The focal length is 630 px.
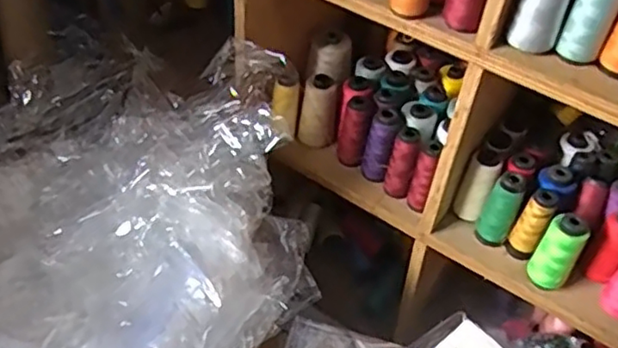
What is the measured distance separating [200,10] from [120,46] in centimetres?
30.0

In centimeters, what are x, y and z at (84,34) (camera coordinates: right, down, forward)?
(-34.1, -21.3, 96.1)

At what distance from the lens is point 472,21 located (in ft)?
2.24

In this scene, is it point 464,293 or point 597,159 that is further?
point 464,293

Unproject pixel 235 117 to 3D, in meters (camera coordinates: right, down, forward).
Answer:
(-0.093, -0.071, 0.801)

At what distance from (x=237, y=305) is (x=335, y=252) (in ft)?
1.55

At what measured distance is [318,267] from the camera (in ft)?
4.02

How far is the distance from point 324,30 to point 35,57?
439 mm

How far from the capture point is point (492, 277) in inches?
34.79

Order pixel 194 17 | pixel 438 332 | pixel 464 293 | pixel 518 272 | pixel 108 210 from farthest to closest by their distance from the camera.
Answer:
pixel 194 17 → pixel 464 293 → pixel 518 272 → pixel 108 210 → pixel 438 332

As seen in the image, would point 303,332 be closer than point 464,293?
Yes

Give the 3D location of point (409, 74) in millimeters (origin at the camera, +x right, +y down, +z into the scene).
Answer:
(156, -155, 983)

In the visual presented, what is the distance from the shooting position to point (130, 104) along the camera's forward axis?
2.975 ft

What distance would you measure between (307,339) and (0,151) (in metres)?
0.56

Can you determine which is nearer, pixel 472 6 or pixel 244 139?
pixel 472 6

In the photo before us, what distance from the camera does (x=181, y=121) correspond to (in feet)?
2.73

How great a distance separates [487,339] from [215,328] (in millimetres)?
318

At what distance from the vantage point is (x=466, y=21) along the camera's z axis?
68.7cm

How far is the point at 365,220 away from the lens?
1191mm

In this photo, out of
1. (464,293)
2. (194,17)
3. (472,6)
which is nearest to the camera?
(472,6)

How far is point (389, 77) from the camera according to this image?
975 mm

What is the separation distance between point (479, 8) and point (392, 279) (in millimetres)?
613

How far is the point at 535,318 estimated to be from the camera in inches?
43.86
